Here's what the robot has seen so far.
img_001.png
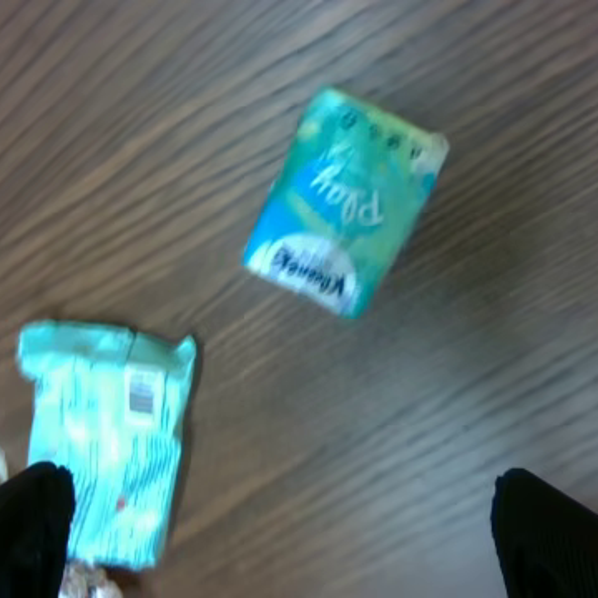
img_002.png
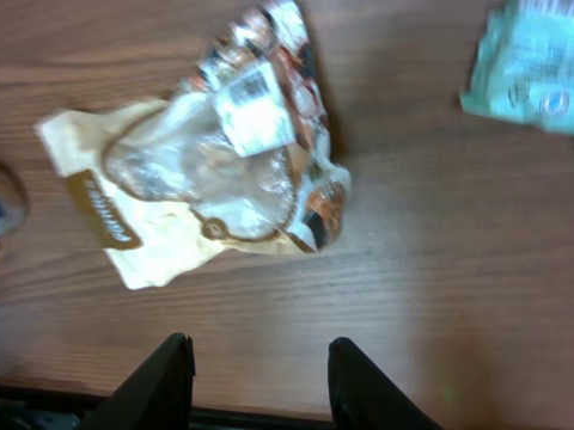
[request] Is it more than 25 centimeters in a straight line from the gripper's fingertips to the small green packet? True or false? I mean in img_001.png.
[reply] False
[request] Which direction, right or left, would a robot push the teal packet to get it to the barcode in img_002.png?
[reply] Left
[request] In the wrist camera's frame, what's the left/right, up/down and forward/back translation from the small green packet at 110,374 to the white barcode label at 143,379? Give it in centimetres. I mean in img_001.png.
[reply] Right: 1.5 centimeters, down: 0.2 centimeters and back: 0.0 centimeters
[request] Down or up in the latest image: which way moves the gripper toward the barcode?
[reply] Up
